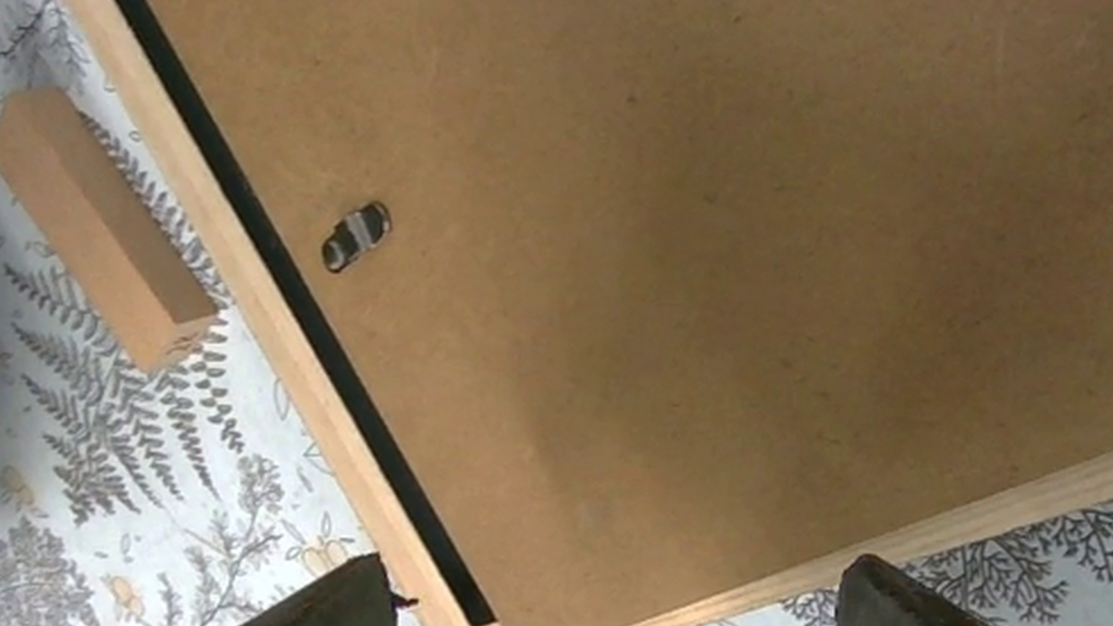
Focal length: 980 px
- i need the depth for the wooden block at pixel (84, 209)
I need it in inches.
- roughly 9.9 in
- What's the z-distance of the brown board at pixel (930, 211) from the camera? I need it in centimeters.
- roughly 14.2 cm
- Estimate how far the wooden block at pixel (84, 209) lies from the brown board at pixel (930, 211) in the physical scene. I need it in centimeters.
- roughly 21.5 cm
